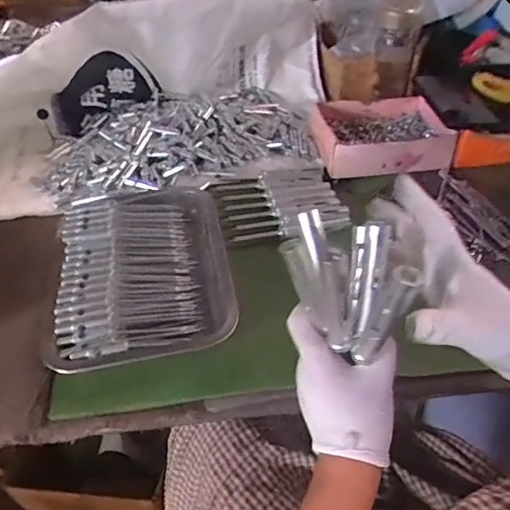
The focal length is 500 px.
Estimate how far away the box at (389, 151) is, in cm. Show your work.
Edges: (314, 141), (458, 132)
Physical size ≈ 20.4 cm
Apparent size = √((458 − 314)² + (141 − 132)²) = 144 px
Distance from the camera = focal length × physical size / apparent size = 500 × 20.4 / 144 = 70.8 cm
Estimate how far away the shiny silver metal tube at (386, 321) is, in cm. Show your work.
Edges: (413, 267), (361, 365)
Physical size ≈ 7.4 cm
Apparent size = √((413 − 361)² + (365 − 267)²) = 111 px
Distance from the camera = focal length × physical size / apparent size = 500 × 7.4 / 111 = 33.3 cm
